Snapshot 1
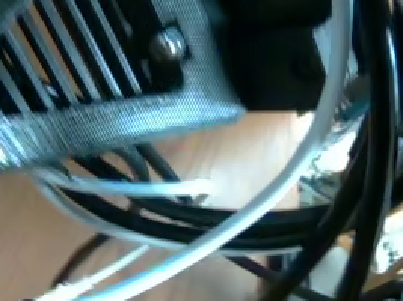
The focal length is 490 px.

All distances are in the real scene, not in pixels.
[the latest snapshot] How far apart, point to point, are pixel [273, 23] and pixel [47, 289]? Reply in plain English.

Straight line: 0.304 meters.

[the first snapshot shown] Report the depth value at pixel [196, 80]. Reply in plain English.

That's 0.110 meters.

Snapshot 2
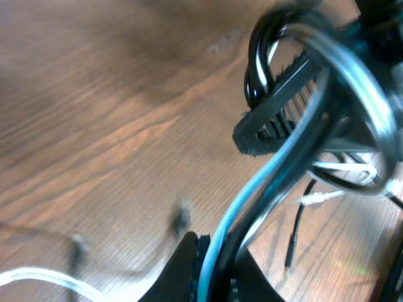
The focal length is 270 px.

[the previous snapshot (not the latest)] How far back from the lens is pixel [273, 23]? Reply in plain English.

Roughly 0.106 meters from the viewpoint.

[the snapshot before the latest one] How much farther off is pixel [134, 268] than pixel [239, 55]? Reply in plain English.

Pixel [134, 268] is 0.311 meters farther back.

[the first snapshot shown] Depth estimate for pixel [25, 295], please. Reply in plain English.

Depth: 0.337 meters.

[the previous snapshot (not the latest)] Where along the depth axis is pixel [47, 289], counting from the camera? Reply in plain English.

It's about 0.352 meters away.

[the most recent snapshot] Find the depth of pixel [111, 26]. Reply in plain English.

I'd say 0.322 meters.

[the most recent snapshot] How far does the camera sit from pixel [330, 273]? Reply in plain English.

0.367 meters or so.

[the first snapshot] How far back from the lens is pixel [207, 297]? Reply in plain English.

0.480 meters from the camera.

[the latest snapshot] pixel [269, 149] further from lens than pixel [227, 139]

no

